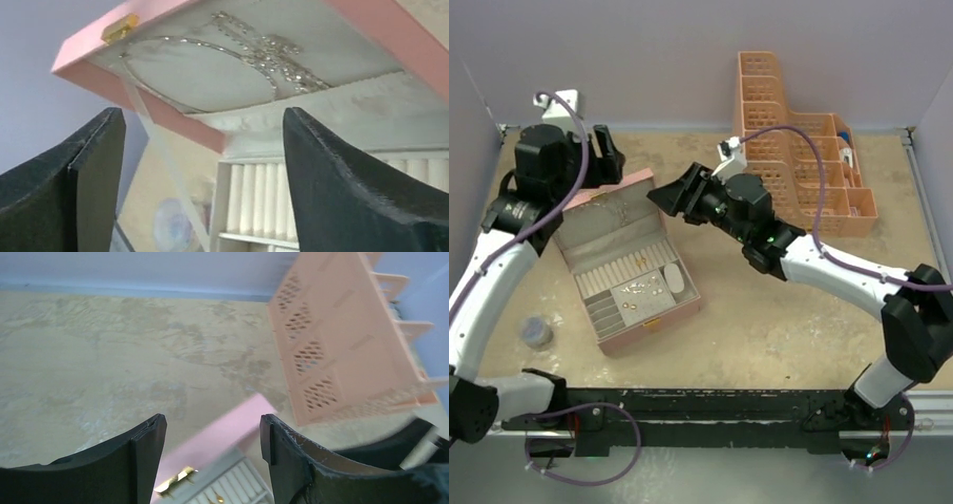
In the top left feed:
Should the end effector go left or right so it's aligned with the lid at pixel (375,10)? Answer: Right.
How far is the lid at pixel (375,10) in front of your fingers, counting only the gripper's forward direction? Answer: 0.059 m.
